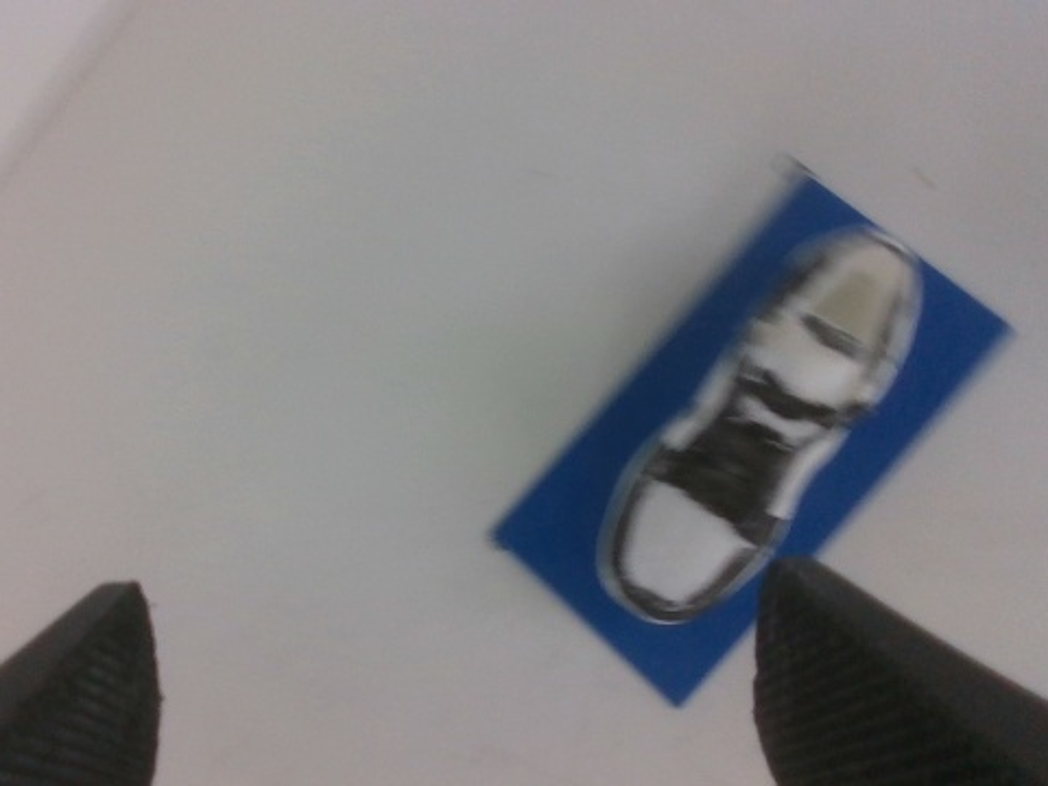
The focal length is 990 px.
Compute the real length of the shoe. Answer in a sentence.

At its longest, the shoe measures roughly 15.5 cm.

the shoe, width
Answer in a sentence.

The breadth of the shoe is about 4.7 cm.

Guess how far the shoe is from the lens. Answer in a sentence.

The range from the camera to the shoe is 33.4 cm.

